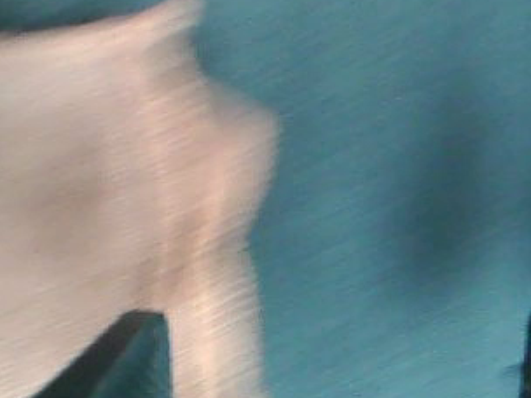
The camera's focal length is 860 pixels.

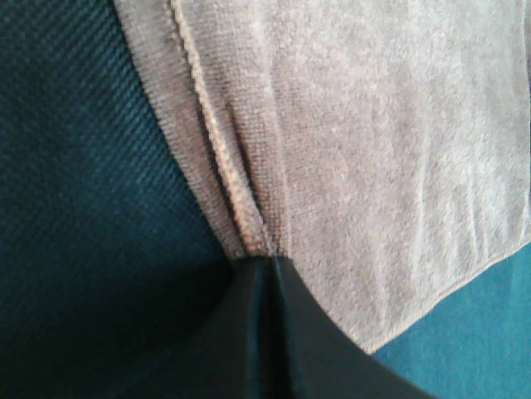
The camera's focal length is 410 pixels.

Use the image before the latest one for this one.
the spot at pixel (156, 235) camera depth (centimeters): 21.4
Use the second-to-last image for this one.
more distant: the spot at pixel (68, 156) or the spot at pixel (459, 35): spot at pixel (459, 35)
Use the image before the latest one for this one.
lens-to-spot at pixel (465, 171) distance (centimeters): 28.1
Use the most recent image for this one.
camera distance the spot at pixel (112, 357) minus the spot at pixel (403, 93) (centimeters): -7.7
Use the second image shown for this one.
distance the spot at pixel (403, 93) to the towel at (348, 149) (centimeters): 4.2
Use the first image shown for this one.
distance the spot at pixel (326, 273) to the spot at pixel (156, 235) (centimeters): 5.6
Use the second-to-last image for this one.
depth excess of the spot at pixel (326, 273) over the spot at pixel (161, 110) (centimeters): 3.4
